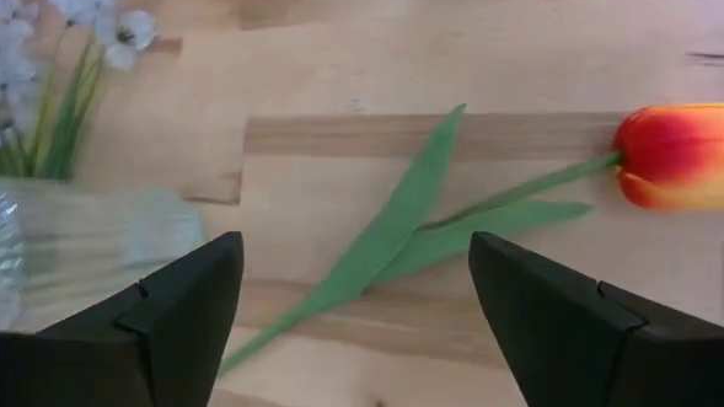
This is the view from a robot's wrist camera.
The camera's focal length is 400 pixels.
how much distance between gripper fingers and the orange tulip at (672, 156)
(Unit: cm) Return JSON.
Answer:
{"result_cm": 10}
